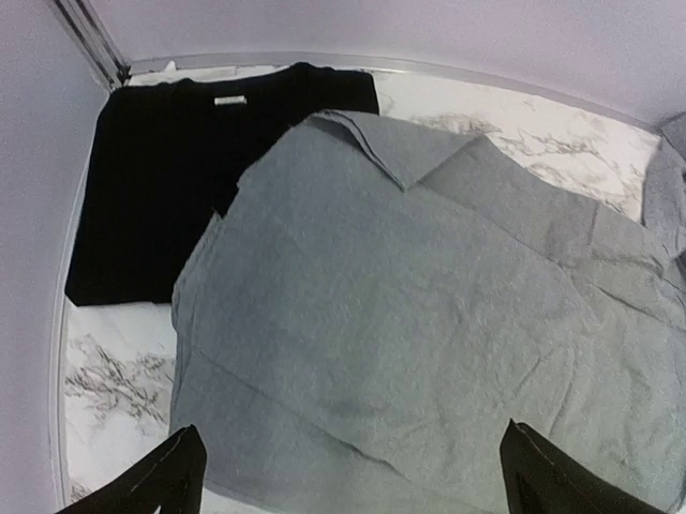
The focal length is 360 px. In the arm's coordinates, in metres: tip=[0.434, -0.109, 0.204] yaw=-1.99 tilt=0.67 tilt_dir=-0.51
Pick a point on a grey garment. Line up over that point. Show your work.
Grey garment: at (411, 295)
Going straight down, the gripper lands at: (337, 386)
Error right in the image ≈ 0.063 m
Error up in the image ≈ 0.075 m
Image right, in the arm's axes = (cos(yaw), sin(yaw)) = (cos(-1.99), sin(-1.99)) = (-0.407, -0.913)
Image up, in the arm's axes = (-sin(yaw), cos(yaw)) = (0.913, -0.407)
Move = error right * image right + error up * image up = 0.063 * (-0.407, -0.913) + 0.075 * (0.913, -0.407) = (0.043, -0.088) m
Goal = tip + move = (0.434, -0.109) + (0.043, -0.088) = (0.477, -0.197) m
Length of the move = sqrt(0.043^2 + (-0.088)^2) = 0.098 m
Lined up already (within 0.02 m)? 0.098 >= 0.02, so no
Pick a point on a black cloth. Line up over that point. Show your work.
Black cloth: at (173, 152)
Going straight down, the gripper lands at: (337, 386)
Error right in the image ≈ -0.152 m
Error up in the image ≈ 0.201 m
Image right, in the arm's axes = (cos(yaw), sin(yaw)) = (cos(-1.99), sin(-1.99)) = (-0.407, -0.913)
Image up, in the arm's axes = (-sin(yaw), cos(yaw)) = (0.913, -0.407)
Move = error right * image right + error up * image up = -0.152 * (-0.407, -0.913) + 0.201 * (0.913, -0.407) = (0.245, 0.057) m
Goal = tip + move = (0.434, -0.109) + (0.245, 0.057) = (0.679, -0.052) m
Length of the move = sqrt(0.245^2 + 0.057^2) = 0.252 m
Lined up already (within 0.02 m)? 0.252 >= 0.02, so no
